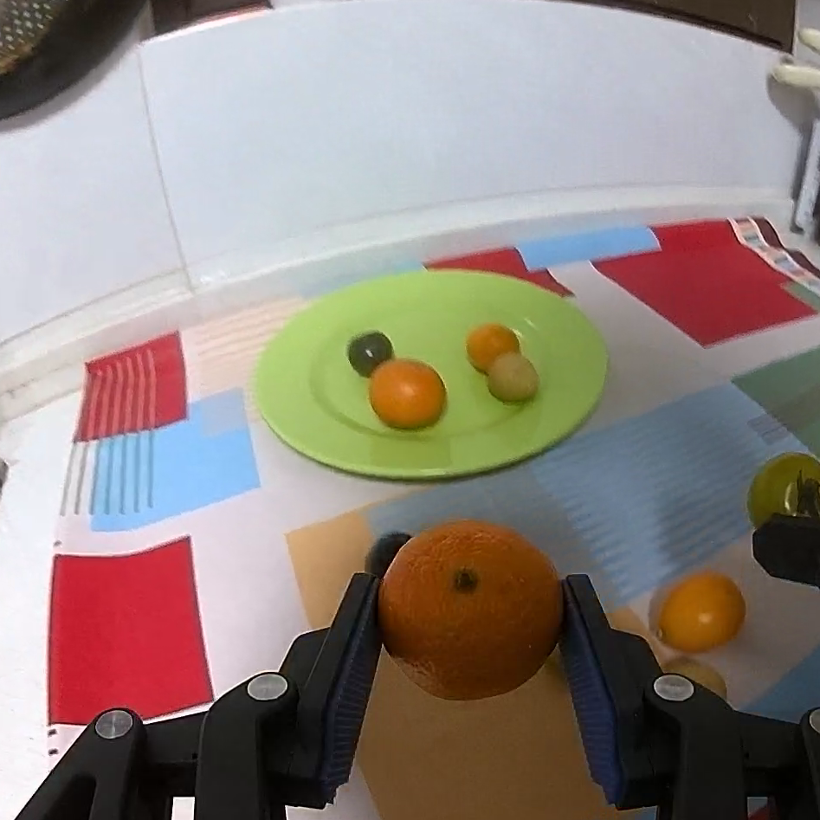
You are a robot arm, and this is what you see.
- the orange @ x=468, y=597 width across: 3.7 centimetres
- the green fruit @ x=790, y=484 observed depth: 12.9 centimetres
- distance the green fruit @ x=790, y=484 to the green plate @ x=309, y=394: 25.8 centimetres
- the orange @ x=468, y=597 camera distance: 9.8 centimetres
